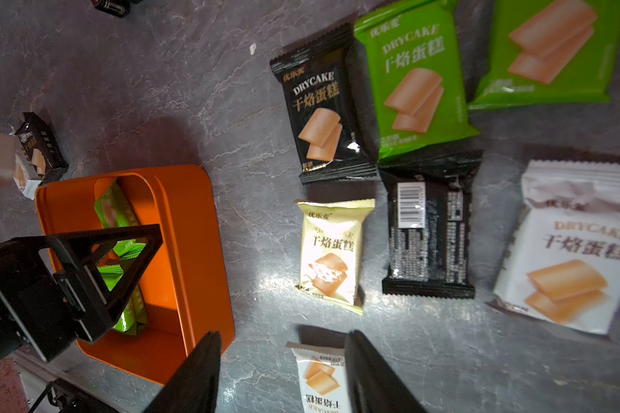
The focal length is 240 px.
[request] how much distance between gripper fingers and the white packet seen at x=318, y=383
No need to be exact.
[reply] about 144 millimeters
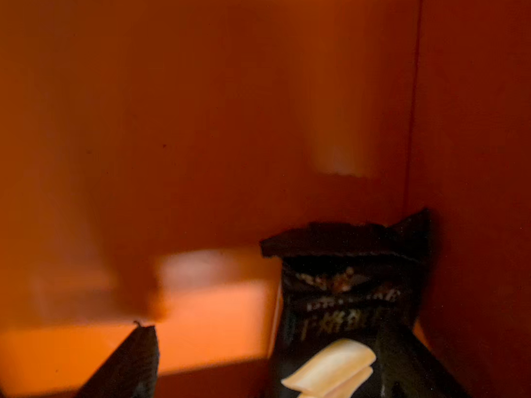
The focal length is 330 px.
[request] how much distance between gripper fingers and the black cookie packet seen at x=331, y=321
No need to be exact.
[reply] about 19 millimeters
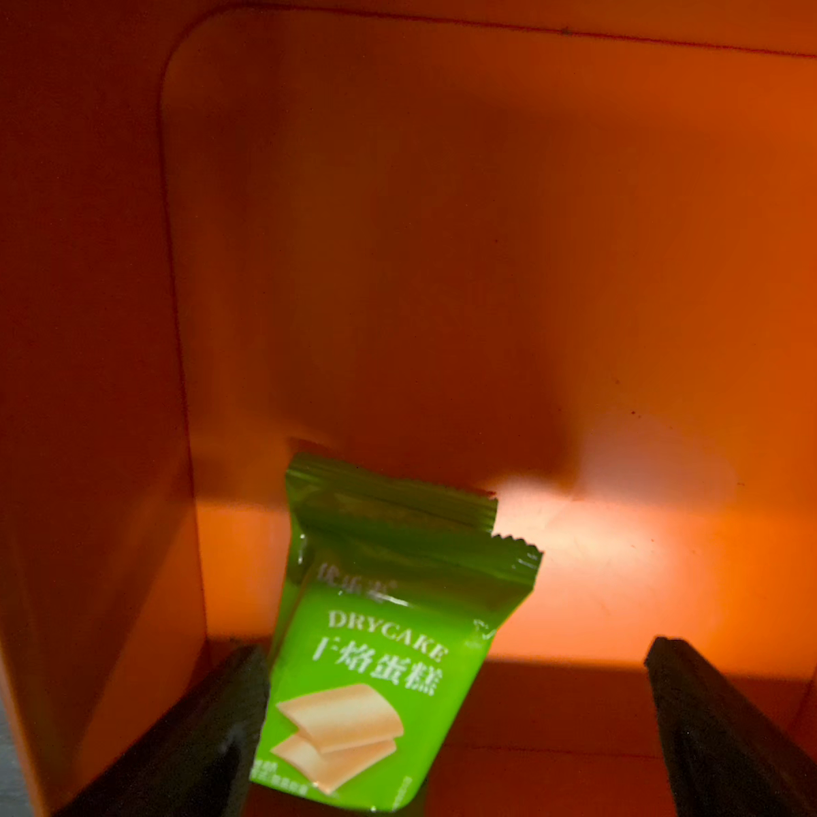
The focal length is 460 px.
[request] how much distance between gripper fingers and the green packet seen at x=369, y=679
No need to be exact.
[reply] about 23 millimeters
